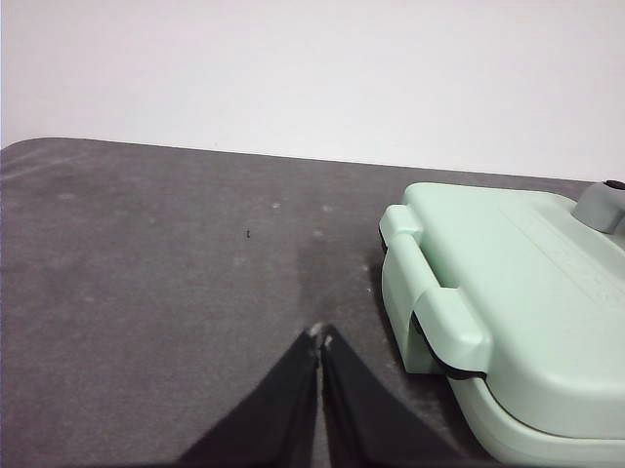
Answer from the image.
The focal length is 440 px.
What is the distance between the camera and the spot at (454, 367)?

23.6 cm.

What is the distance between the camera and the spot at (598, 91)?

70.8 cm.

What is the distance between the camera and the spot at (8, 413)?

24.8 cm.

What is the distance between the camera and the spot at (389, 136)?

71.9 cm.

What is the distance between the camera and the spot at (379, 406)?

7.9 cm.

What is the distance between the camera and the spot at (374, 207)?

57.2 cm.

